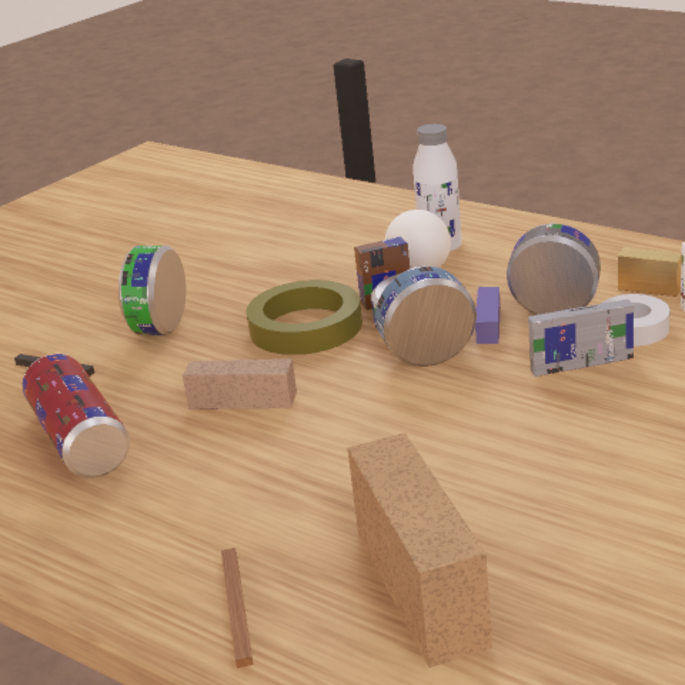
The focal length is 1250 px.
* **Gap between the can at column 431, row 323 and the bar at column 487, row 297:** 0.9 centimetres
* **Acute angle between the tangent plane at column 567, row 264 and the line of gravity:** 0 deg
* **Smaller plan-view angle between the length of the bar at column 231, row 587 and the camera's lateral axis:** 81 deg
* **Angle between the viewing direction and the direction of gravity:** 62 deg
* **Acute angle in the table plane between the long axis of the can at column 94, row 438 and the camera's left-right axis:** 64 deg
